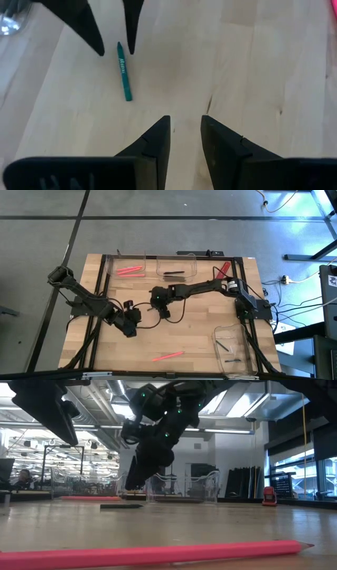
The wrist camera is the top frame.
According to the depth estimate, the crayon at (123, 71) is 0.238 m from the camera.
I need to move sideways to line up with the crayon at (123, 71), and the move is 0.075 m to the left.
